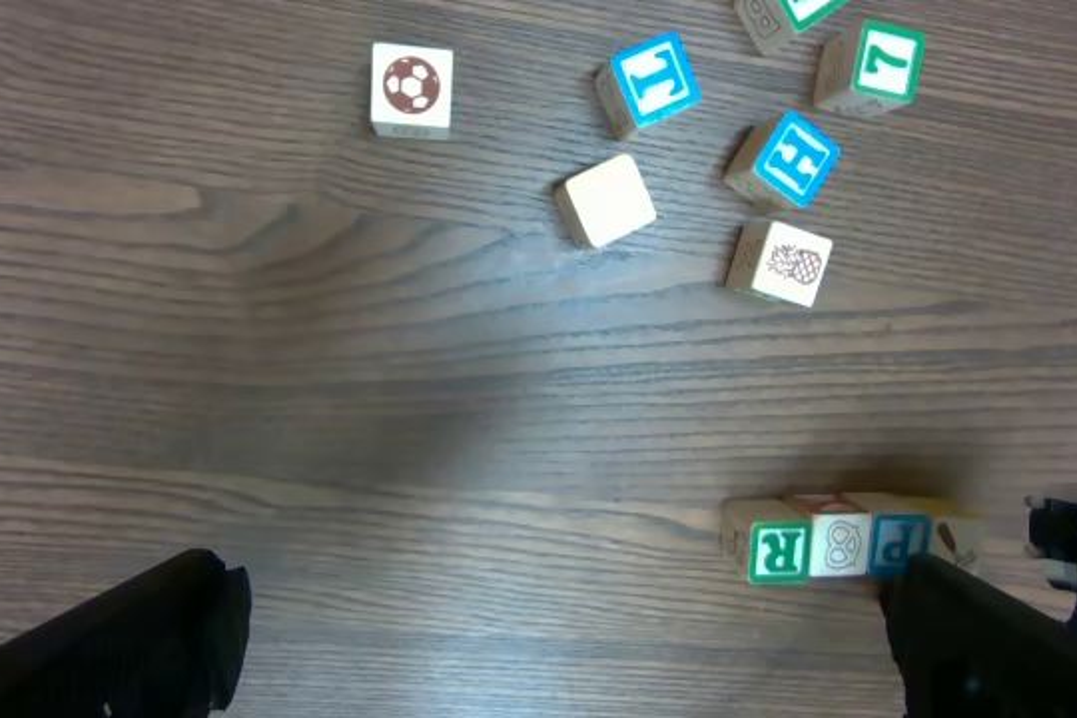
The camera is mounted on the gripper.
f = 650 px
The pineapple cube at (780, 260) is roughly 40 mm across.
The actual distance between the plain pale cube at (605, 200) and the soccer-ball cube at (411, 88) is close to 87 mm.
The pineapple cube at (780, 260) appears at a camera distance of 279 mm.
